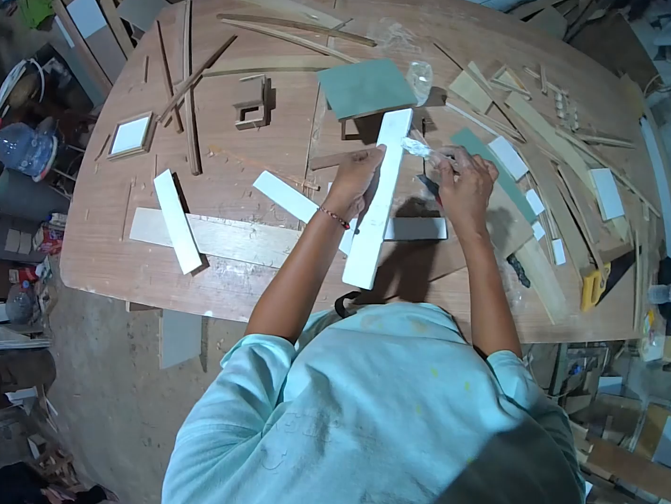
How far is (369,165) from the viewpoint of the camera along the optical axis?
37.2cm

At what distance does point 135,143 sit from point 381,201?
681 millimetres

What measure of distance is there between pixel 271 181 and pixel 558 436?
0.65 meters

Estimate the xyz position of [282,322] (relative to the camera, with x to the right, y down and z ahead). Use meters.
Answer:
(-0.065, 0.085, 0.344)

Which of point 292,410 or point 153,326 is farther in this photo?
point 153,326

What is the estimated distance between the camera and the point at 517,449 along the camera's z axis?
0.545 feet

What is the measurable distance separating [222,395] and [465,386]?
9.02 inches

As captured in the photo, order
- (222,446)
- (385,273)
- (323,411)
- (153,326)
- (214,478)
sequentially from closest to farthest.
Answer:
(214,478)
(222,446)
(323,411)
(385,273)
(153,326)

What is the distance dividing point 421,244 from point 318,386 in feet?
1.43

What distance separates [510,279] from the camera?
1.880 feet

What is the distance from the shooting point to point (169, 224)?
582 mm

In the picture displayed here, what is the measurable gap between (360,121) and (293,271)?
17.26 inches

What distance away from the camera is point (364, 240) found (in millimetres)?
382

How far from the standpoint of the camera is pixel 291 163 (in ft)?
2.04

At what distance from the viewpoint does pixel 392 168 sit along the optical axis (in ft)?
1.24

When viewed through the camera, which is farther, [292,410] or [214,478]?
[292,410]

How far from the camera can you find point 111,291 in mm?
593

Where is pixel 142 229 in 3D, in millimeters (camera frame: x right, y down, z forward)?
(-463, -62, 590)

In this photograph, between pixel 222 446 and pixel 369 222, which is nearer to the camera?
pixel 222 446

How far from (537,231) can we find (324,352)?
0.61 metres

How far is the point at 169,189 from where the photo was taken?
593 mm

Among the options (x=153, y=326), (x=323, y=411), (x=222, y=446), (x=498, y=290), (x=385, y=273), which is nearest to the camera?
(x=222, y=446)

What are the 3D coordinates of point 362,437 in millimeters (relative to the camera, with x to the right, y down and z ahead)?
(22, 143, 192)
